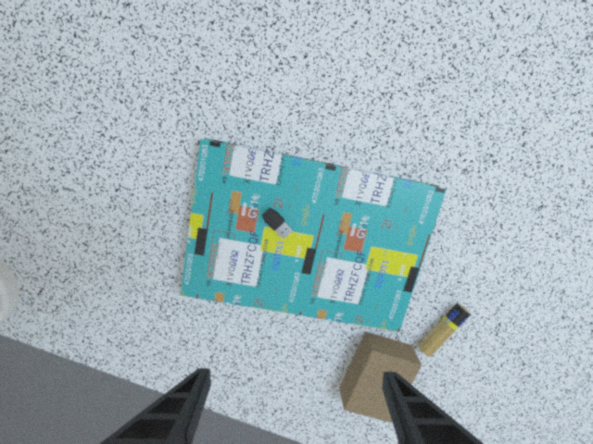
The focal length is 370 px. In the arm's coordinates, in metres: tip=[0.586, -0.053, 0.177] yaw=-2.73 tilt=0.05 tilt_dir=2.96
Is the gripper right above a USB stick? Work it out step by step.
USB stick: pixel (276, 222)
Going straight down, the gripper lands at: (289, 219)
Gap right in the image ≈ -0.012 m
Gap up in the image ≈ 0.000 m
Image right, in the arm's axes = (cos(yaw), sin(yaw)) = (cos(-2.73), sin(-2.73)) = (-0.916, -0.400)
Image up, in the arm's axes = (-sin(yaw), cos(yaw)) = (0.400, -0.916)
Move = gap right × image right + gap up × image up = -0.012 × (-0.916, -0.400) + 0.000 × (0.400, -0.916) = (0.011, 0.005) m
New position = tip + move = (0.586, -0.053) + (0.011, 0.005) = (0.597, -0.048) m
Distance to move = √(0.011² + 0.005²) = 0.012 m
Lined up (within 0.02 m)? 0.012 < 0.02, so yes
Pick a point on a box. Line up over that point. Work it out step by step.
Box: pixel (370, 372)
Going straight down, the gripper lands at: (289, 219)
Gap right in the image ≈ 0.084 m
Gap up in the image ≈ -0.159 m
Image right, in the arm's axes = (cos(yaw), sin(yaw)) = (cos(-2.73), sin(-2.73)) = (-0.916, -0.400)
Image up, in the arm's axes = (-sin(yaw), cos(yaw)) = (0.400, -0.916)
Move = gap right × image right + gap up × image up = 0.084 × (-0.916, -0.400) + (-0.159) × (0.400, -0.916) = (-0.141, 0.112) m
New position = tip + move = (0.586, -0.053) + (-0.141, 0.112) = (0.445, 0.059) m
Distance to move = √((-0.141)² + 0.112²) = 0.180 m
Already lined up (within 0.02 m)? 0.180 ≥ 0.02, so no
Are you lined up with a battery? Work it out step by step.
Battery: pixel (444, 329)
Going straight down, the gripper lands at: (289, 219)
Gap right in the image ≈ 0.165 m
Gap up in the image ≈ -0.122 m
Image right, in the arm's axes = (cos(yaw), sin(yaw)) = (cos(-2.73), sin(-2.73)) = (-0.916, -0.400)
Image up, in the arm's axes = (-sin(yaw), cos(yaw)) = (0.400, -0.916)
Move = gap right × image right + gap up × image up = 0.165 × (-0.916, -0.400) + (-0.122) × (0.400, -0.916) = (-0.200, 0.046) m
New position = tip + move = (0.586, -0.053) + (-0.200, 0.046) = (0.386, -0.007) m
Distance to move = √((-0.200)² + 0.046²) = 0.205 m
Lined up (within 0.02 m)? 0.205 ≥ 0.02, so no
